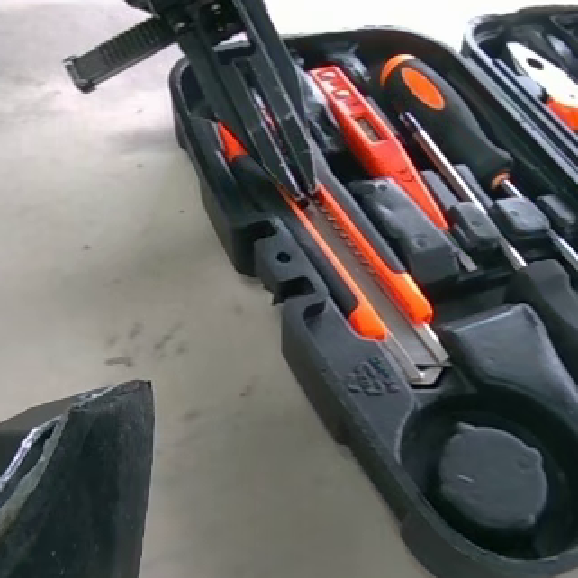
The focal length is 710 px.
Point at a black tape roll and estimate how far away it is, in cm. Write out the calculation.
Location: (483, 474)
Opposite edges: (444, 453), (543, 508)
Apparent size = sqrt((543 - 444)^2 + (508 - 453)^2) = 113 px
Physical size: about 3.2 cm
Distance from the camera = focal length * physical size / apparent size = 710 * 3.2 / 113 = 20.1 cm
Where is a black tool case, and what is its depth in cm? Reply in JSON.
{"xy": [359, 379], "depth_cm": 21.4}
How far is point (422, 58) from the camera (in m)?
0.318
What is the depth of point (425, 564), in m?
0.202
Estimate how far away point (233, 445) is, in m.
0.216
